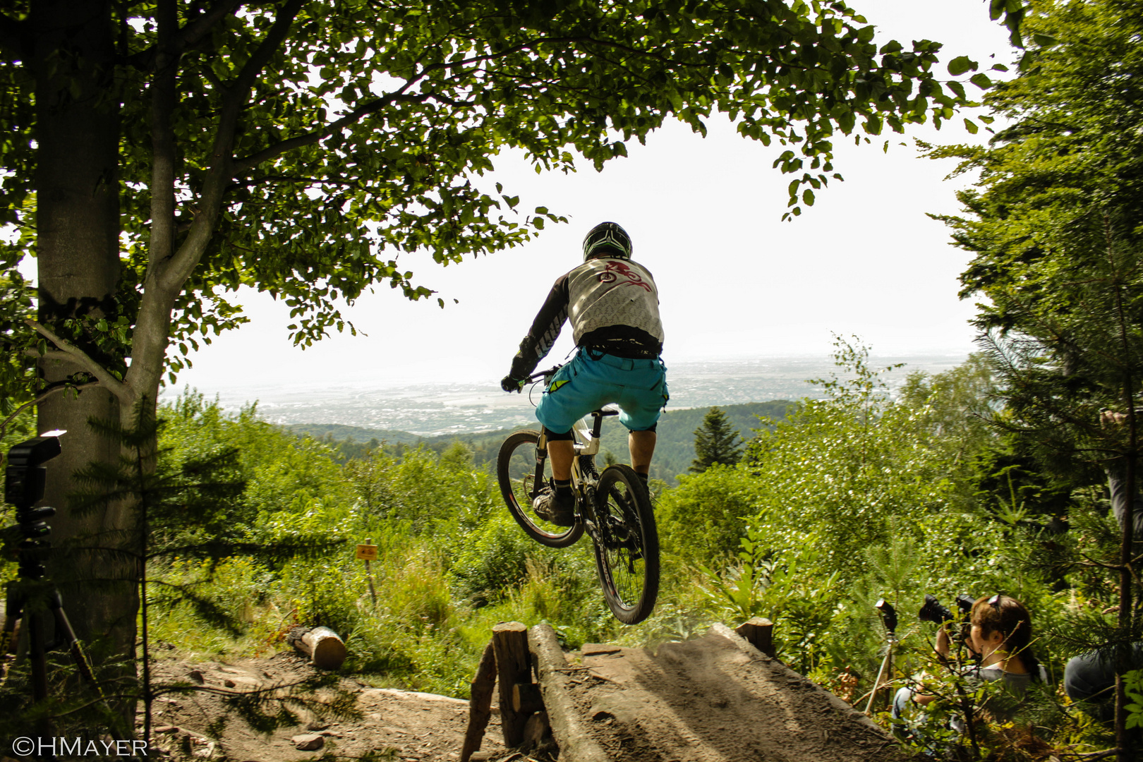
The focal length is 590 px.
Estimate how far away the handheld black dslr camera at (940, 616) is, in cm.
344.9
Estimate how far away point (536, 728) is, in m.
3.979
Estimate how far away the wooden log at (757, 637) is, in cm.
385.4
